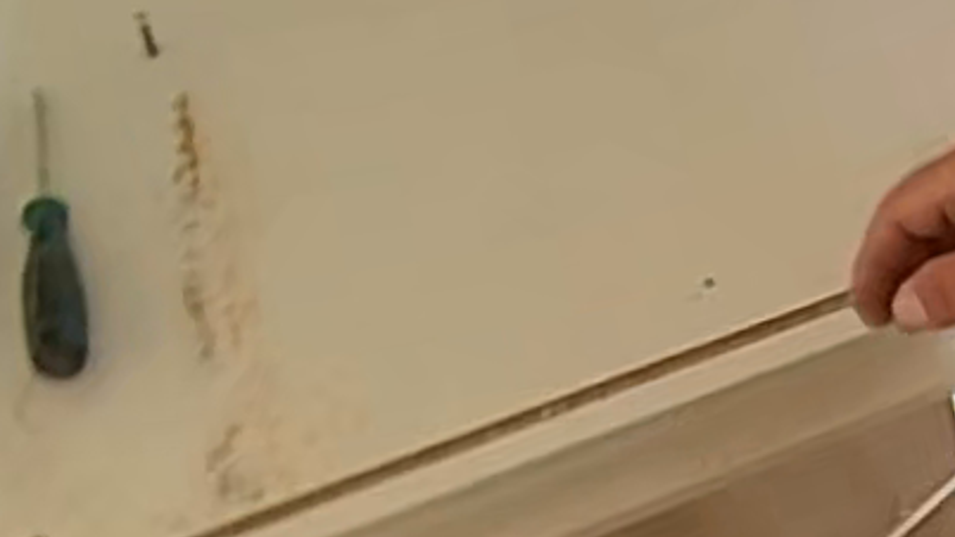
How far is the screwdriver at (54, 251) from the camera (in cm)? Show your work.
Edges: (38, 89), (59, 379)
True size across the line of sight ~ 15.7 cm
Size in pixels = sqrt((59 - 38)**2 + (379 - 89)**2) = 291 px
Focal length ~ 1500 px
Distance = focal length * true size / size in pixels = 1500 * 15.7 / 291 = 80.9 cm
